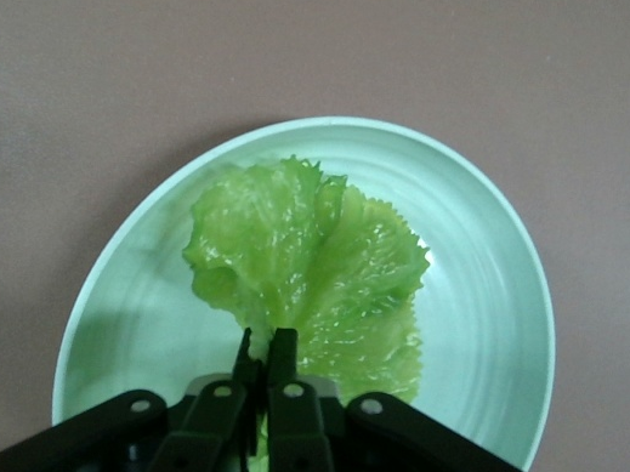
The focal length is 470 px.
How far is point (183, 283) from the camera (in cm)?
17.3
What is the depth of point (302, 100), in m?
0.194
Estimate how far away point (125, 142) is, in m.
0.175
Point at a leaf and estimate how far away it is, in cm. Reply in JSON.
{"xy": [307, 262], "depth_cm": 15.4}
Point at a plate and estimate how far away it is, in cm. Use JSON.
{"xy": [477, 252], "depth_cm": 20.1}
